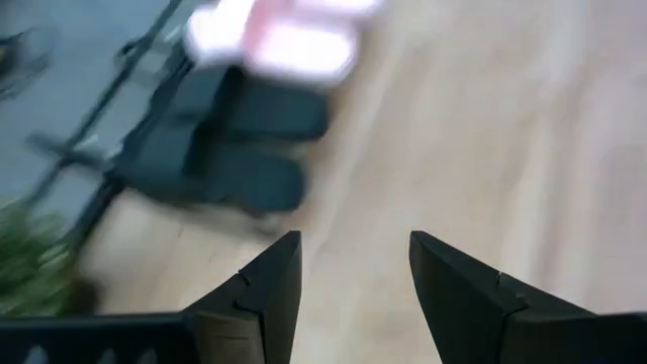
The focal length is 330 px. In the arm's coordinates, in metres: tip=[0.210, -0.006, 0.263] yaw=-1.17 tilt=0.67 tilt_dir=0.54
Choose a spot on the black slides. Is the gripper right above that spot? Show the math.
Black slides: pixel (233, 152)
Where the gripper would land: (363, 275)
Gap right in the picture: about -0.142 m
Gap up in the picture: about 0.135 m
Picture right, in the arm's axes = (cos(yaw), sin(yaw)) = (cos(-1.17), sin(-1.17)) = (0.390, -0.921)
Picture up, in the arm's axes = (-sin(yaw), cos(yaw)) = (0.921, 0.390)
Move = gap right * picture right + gap up * picture up = -0.142 * (0.390, -0.921) + 0.135 * (0.921, 0.390) = (0.069, 0.183) m
New position = tip + move = (0.210, -0.006) + (0.069, 0.183) = (0.279, 0.177) m
Length of the move = sqrt(0.069^2 + 0.183^2) = 0.196 m
Lined up (within 0.02 m)? 0.196 >= 0.02, so no
